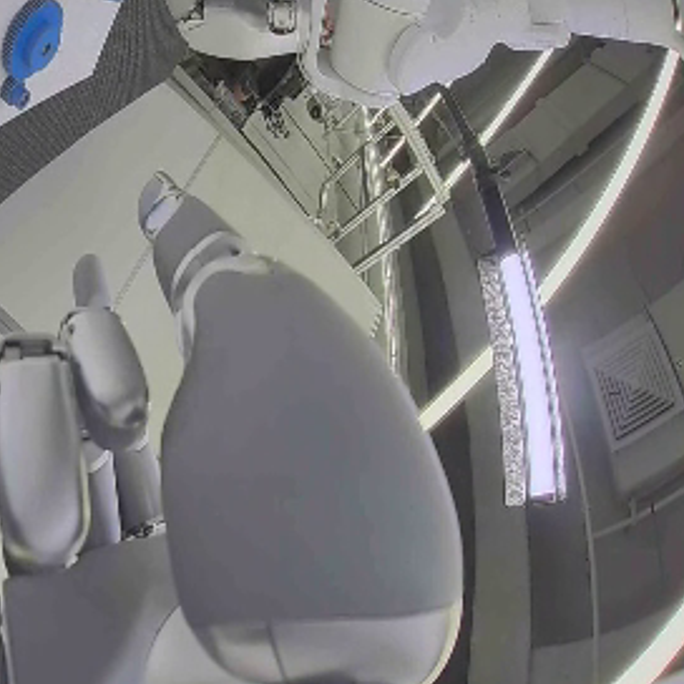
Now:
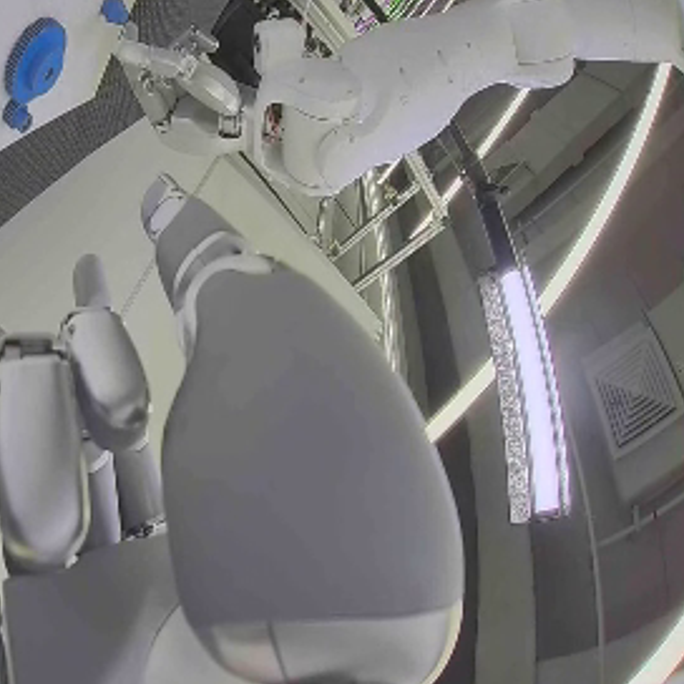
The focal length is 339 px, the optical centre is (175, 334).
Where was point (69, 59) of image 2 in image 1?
[66, 35]
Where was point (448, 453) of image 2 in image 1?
[446, 442]
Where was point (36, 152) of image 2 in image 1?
[34, 129]
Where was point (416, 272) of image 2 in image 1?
[417, 253]
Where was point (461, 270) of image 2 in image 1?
[462, 254]
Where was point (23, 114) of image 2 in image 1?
[21, 91]
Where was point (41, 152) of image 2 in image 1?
[39, 129]
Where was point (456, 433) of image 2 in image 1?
[454, 419]
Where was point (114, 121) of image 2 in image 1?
[114, 98]
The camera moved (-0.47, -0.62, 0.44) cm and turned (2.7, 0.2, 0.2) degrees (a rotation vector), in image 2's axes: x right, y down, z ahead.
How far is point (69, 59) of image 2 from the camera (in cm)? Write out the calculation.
Same point in image 1: (66, 35)
Lens distortion: too large to triangulate
Depth by eye ≈ 27.9 cm
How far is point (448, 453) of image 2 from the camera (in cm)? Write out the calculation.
Same point in image 1: (446, 442)
Lens distortion: too large to triangulate
Depth by eye ≈ 180.3 cm
